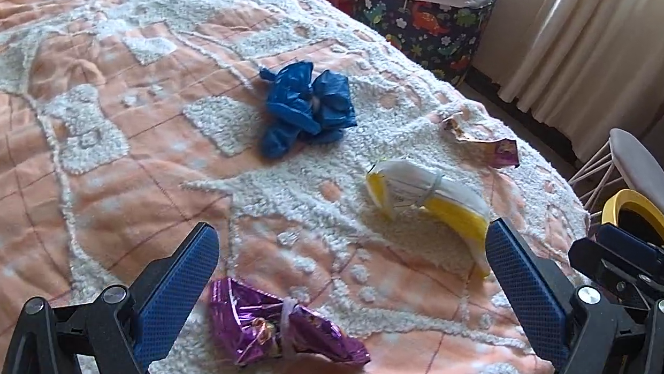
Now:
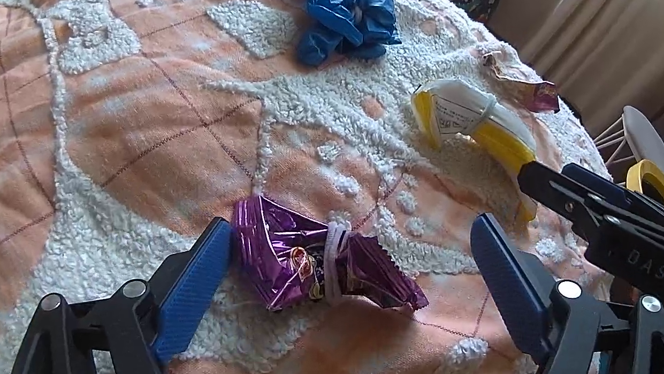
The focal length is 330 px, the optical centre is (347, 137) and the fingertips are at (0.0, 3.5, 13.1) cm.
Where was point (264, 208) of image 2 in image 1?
[232, 288]
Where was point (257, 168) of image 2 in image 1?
[229, 255]
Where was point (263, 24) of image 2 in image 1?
[231, 122]
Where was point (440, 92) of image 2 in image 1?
[389, 174]
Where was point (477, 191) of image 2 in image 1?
[430, 257]
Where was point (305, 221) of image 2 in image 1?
[266, 297]
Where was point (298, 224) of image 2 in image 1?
[261, 299]
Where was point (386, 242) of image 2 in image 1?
[340, 309]
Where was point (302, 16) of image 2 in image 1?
[265, 112]
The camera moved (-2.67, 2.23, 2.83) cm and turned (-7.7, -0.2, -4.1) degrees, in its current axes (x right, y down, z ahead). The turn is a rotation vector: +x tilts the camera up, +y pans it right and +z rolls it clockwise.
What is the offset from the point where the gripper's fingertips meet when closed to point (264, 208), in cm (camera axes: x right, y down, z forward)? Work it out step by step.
In image 1: (232, 288)
Lens distortion: too large to triangulate
Depth by eye: about 11.4 cm
Right of the camera: about -3.0 cm
Down from the camera: about 2.6 cm
Offset = (right, down, depth) - fingertips = (-3.0, 2.6, 11.4) - (0.0, 3.5, 13.1) = (-3.0, -0.9, -1.7) cm
If I closed now, would that point be between the fingertips? maybe
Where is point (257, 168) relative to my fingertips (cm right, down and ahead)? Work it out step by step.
In image 1: (229, 255)
Lens distortion: too large to triangulate
Depth by eye: about 13.7 cm
Right of the camera: about -3.9 cm
Down from the camera: about 1.3 cm
Offset = (right, down, depth) - fingertips = (-3.9, 1.3, 13.7) - (0.0, 3.5, 13.1) = (-3.9, -2.2, 0.6) cm
If I closed now, would that point be between the fingertips? no
